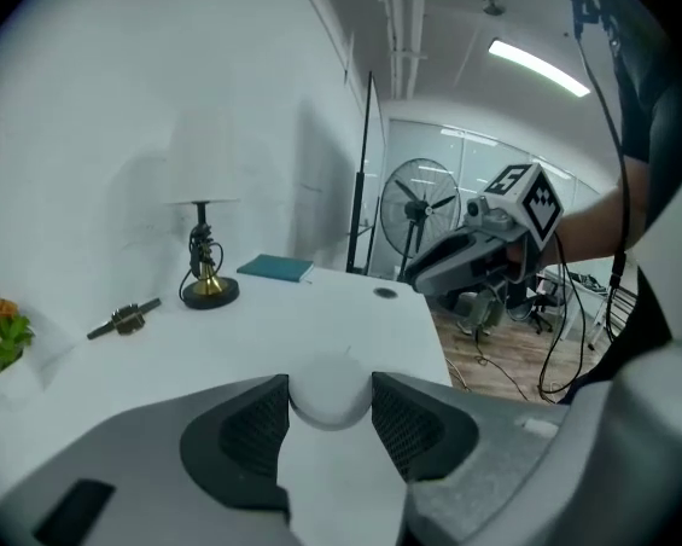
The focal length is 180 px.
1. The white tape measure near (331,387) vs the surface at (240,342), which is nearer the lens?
The white tape measure near (331,387).
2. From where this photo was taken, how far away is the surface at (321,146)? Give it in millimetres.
1061 mm.
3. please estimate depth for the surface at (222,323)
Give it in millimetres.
299 mm.
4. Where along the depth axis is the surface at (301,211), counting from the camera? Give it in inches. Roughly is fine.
38 in.
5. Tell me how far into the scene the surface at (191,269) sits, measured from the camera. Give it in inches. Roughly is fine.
12 in.
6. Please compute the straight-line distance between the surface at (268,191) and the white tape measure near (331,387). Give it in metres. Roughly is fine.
0.76 m.
